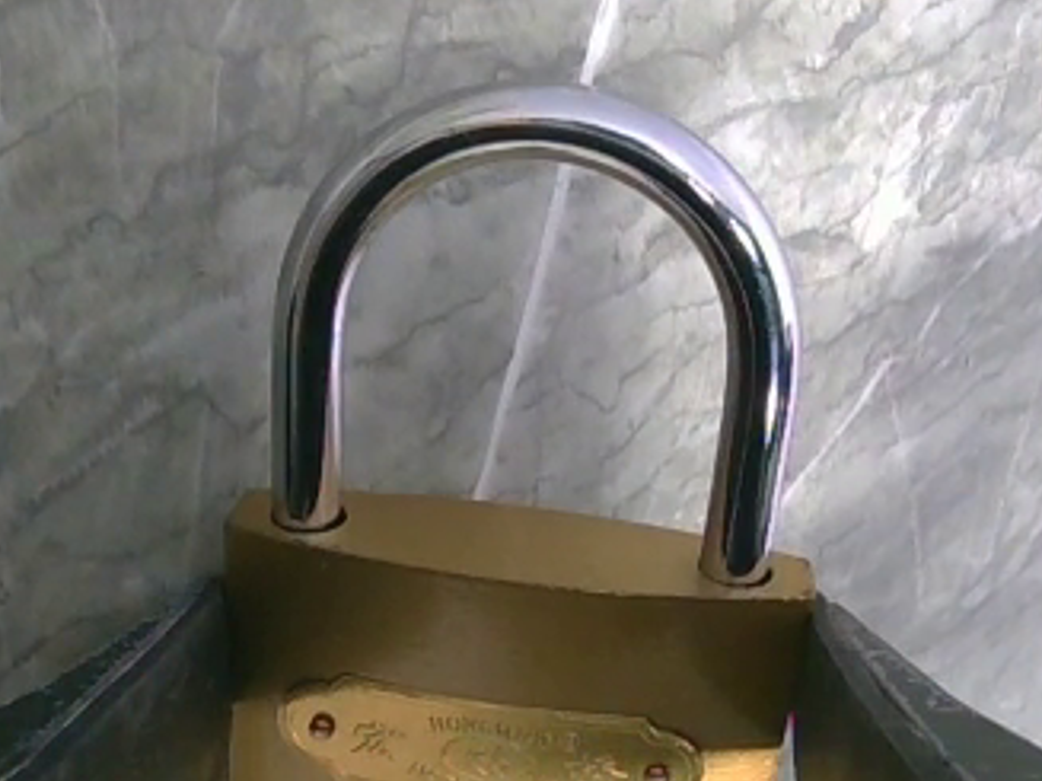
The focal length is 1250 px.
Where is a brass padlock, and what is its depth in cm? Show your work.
Position in the image: (514, 709)
Opposite edges: (237, 506), (775, 506)
Apparent size = 775 - 237 = 538 px
Actual size ≈ 6.0 cm
Depth = focal length * actual size / apparent size = 1250 * 6.0 / 538 = 13.9 cm
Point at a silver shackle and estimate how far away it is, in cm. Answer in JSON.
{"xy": [578, 125], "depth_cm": 11.5}
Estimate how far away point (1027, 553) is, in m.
0.289
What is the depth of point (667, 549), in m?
0.146
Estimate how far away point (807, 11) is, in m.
0.177
